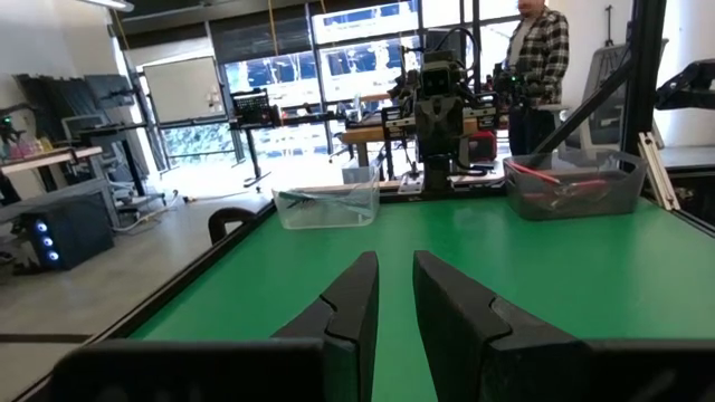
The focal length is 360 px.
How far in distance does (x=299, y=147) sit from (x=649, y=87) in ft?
13.08

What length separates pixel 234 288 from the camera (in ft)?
1.67

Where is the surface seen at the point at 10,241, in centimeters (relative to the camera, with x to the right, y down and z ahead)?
(-292.1, 31.0, 298.5)

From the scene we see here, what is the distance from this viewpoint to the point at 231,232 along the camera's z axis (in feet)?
2.24

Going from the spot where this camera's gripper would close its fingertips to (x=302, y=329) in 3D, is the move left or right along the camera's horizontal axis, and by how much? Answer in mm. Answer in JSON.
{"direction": "left", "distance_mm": 20}

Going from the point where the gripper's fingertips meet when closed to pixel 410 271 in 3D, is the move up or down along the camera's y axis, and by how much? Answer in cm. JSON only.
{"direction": "down", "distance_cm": 7.2}

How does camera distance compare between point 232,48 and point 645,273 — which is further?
point 232,48

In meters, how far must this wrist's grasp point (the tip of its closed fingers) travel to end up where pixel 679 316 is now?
0.39

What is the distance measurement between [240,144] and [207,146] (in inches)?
18.30

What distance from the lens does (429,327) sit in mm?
87

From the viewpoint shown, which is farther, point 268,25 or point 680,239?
point 268,25

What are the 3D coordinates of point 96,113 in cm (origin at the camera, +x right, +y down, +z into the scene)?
(-298.9, -103.2, 404.3)

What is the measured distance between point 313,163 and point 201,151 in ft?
5.02

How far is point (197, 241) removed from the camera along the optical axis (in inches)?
125.22

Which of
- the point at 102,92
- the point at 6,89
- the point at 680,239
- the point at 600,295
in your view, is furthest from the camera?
the point at 102,92

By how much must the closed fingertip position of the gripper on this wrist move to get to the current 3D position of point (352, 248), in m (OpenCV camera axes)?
(-0.024, 0.052, 0.479)

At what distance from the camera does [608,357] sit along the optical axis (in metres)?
0.04

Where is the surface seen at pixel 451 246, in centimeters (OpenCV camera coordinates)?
(13.8, 6.3, 54.9)

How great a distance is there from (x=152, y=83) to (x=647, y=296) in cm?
526.7

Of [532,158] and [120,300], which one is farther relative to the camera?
[120,300]

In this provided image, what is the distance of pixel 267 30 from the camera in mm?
4246

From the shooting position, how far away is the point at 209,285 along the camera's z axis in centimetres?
52.6

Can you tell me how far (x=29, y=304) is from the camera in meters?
2.45

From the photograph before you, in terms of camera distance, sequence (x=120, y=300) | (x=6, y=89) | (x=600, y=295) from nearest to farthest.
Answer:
(x=600, y=295)
(x=120, y=300)
(x=6, y=89)

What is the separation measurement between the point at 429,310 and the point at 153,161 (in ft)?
17.56

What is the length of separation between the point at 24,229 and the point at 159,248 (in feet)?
3.43

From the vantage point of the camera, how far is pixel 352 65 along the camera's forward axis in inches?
163.45
